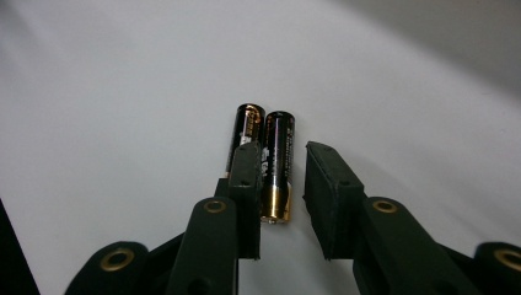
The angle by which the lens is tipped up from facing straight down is 25 deg.
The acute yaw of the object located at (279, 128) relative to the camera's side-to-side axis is 87 deg.
